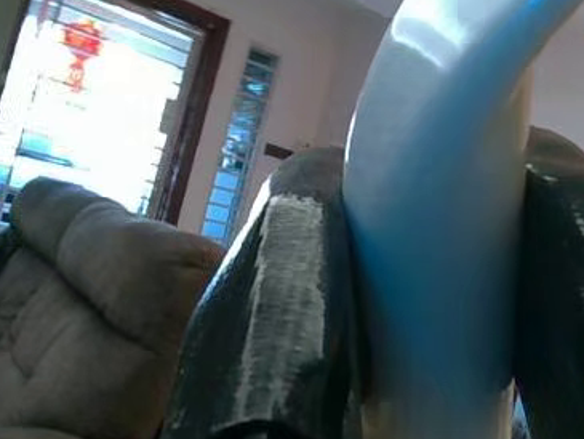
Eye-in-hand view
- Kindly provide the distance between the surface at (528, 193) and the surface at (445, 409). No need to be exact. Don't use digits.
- one inch
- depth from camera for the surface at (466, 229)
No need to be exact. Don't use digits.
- three inches
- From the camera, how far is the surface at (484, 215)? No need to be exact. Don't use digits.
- three inches
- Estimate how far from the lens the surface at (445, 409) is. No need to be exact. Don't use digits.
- three inches
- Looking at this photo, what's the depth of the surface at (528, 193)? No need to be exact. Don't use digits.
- three inches
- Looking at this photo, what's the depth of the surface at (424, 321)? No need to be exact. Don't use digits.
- three inches
